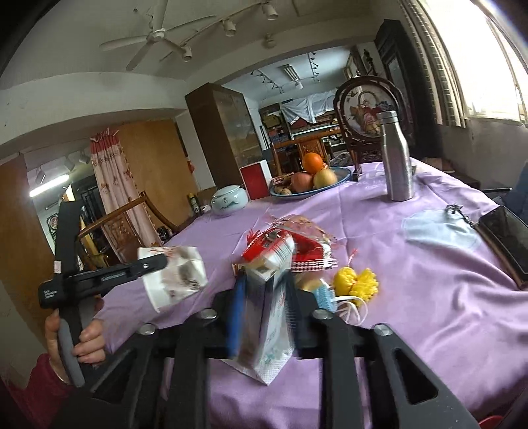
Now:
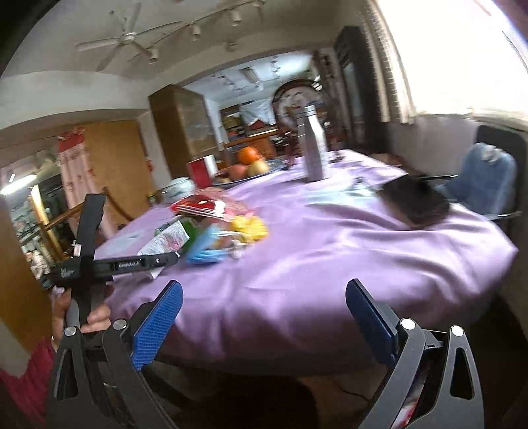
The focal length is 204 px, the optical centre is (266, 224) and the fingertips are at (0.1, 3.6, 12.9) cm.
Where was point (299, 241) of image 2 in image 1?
[423, 305]
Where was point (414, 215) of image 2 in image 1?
[520, 268]
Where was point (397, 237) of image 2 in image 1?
[514, 300]
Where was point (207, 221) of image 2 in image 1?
[309, 276]
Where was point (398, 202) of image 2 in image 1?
[499, 244]
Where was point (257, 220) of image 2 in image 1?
[368, 273]
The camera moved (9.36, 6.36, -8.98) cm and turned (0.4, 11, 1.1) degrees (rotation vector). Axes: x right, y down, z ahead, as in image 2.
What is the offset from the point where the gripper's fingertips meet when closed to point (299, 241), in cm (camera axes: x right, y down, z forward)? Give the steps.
Same point in image 1: (423, 305)
Lens distortion: too large to triangulate
Depth ≈ 27.9 cm
Right of the camera = (x − centre x) × depth / focal length = (299 − 266) × 27.9 / 204 = 4.5 cm
Down from the camera = (y − centre y) × depth / focal length = (241 − 224) × 27.9 / 204 = 2.3 cm
From the fingertips = (right, down, depth) − fingertips = (4.5, 2.3, 27.9) − (0.1, 3.6, 12.9) = (4.4, -1.3, 15.0) cm
If I closed now, would that point be between the fingertips? no
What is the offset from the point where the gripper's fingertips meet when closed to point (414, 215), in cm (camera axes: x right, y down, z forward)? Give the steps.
Same point in image 1: (520, 268)
Lens distortion: too large to triangulate
Depth ≈ 22.4 cm
Right of the camera ≈ 20.2 cm
Down from the camera ≈ -1.2 cm
From the fingertips = (right, down, depth) − fingertips = (20.2, -1.2, 22.4) − (0.1, 3.6, 12.9) = (20.1, -4.8, 9.5) cm
If I closed now, would that point be between the fingertips? no
